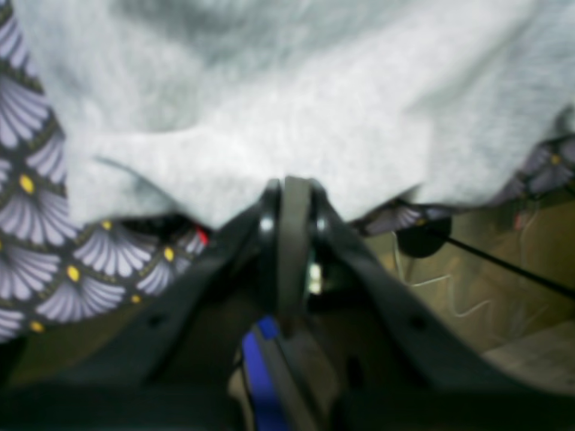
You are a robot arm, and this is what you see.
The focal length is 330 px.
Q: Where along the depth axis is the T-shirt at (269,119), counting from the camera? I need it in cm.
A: 12.7 cm or so.
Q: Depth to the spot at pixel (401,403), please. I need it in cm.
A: Looks like 4.1 cm.
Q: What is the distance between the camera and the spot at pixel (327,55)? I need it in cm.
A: Looks like 11.6 cm.
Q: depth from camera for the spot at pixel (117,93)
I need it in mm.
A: 111 mm.
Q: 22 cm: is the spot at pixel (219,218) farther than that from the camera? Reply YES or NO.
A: NO.
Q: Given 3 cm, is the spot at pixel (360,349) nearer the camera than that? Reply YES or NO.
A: NO.
